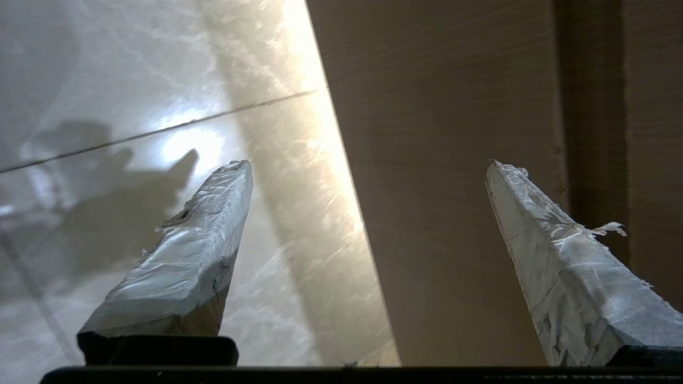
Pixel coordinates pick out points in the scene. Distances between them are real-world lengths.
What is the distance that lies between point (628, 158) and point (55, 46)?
0.615 metres

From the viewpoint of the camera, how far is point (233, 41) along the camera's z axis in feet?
1.819

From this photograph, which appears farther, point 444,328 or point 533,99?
point 444,328

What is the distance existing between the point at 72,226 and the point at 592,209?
0.590 m

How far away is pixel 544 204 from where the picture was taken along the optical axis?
93 mm

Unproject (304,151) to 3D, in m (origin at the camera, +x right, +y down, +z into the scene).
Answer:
(-0.071, -0.078, 0.637)

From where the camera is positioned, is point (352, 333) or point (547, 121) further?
point (352, 333)

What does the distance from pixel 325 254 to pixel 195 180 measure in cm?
27.6

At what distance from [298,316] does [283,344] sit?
57mm

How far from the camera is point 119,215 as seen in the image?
49.9 centimetres

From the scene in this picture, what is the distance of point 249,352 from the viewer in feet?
2.022

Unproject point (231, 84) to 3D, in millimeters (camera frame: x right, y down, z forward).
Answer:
(-182, -180, 560)

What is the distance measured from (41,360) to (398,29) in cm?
61.9

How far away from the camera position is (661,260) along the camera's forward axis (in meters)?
0.172

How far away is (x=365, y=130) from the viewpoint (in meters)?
0.376

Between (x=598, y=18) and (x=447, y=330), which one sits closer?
(x=598, y=18)

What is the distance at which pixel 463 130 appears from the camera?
0.258m

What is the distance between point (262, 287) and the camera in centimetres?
61.6

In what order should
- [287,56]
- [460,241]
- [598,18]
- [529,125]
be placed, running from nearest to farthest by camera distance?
[598,18]
[529,125]
[460,241]
[287,56]

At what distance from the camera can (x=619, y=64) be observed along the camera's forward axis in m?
0.162

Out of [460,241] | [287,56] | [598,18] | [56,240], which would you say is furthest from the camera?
[287,56]

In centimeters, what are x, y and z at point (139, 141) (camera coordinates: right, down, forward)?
(-30.0, -7.7, 50.4)

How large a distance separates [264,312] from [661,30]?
0.621 metres
